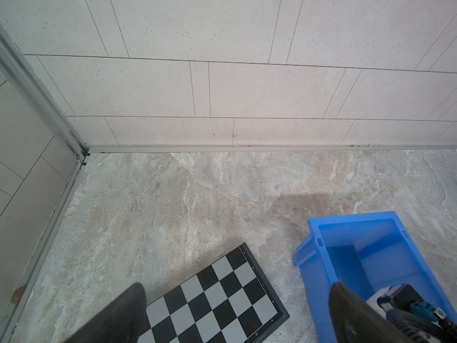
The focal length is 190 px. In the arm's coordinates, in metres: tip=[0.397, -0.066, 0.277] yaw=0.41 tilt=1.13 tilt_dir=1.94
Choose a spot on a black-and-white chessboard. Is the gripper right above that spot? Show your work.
Black-and-white chessboard: at (218, 296)
Where the gripper would land: (227, 317)
Error right in the image ≈ -0.015 m
Error up in the image ≈ 0.024 m
Image right, in the arm's axes = (cos(yaw), sin(yaw)) = (cos(0.41), sin(0.41)) = (0.917, 0.399)
Image up, in the arm's axes = (-sin(yaw), cos(yaw)) = (-0.399, 0.917)
Move = error right × image right + error up × image up = -0.015 × (0.917, 0.399) + 0.024 × (-0.399, 0.917) = (-0.023, 0.016) m
Goal = tip + move = (0.397, -0.066) + (-0.023, 0.016) = (0.374, -0.050) m
Length of the move = √((-0.023)² + 0.016²) = 0.028 m
Lined up (within 0.02 m)? 0.028 ≥ 0.02, so no
